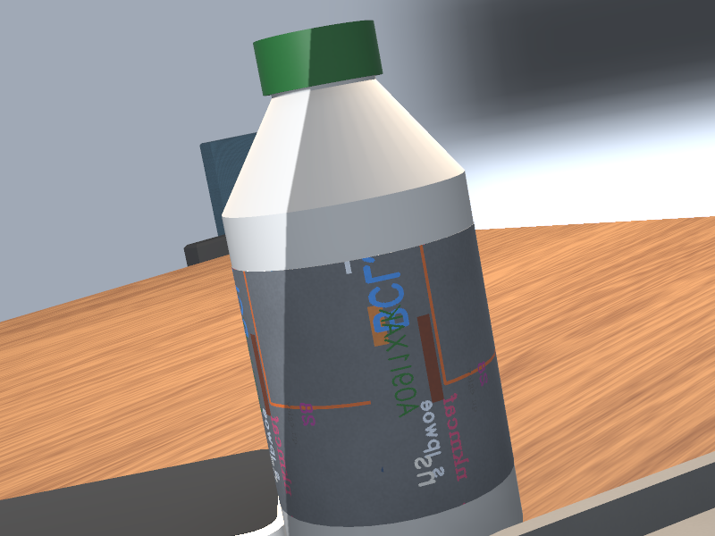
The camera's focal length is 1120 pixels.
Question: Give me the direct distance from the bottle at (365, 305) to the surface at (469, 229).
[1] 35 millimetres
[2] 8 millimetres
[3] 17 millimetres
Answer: 1

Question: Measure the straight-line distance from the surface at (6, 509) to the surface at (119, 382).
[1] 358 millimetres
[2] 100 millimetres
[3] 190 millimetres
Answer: 3

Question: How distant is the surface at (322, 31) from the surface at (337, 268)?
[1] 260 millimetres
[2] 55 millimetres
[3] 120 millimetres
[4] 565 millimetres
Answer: 2

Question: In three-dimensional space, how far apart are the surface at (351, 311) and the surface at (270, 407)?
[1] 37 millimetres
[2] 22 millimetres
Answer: 1

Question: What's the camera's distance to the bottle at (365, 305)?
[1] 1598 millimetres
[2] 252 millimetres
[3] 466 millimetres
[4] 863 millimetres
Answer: 2

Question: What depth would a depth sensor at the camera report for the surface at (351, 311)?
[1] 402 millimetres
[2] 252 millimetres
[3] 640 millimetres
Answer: 2

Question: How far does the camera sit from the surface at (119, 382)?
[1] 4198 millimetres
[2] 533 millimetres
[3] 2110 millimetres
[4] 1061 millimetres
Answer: 2

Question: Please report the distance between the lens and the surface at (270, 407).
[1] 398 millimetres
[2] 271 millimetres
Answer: 2

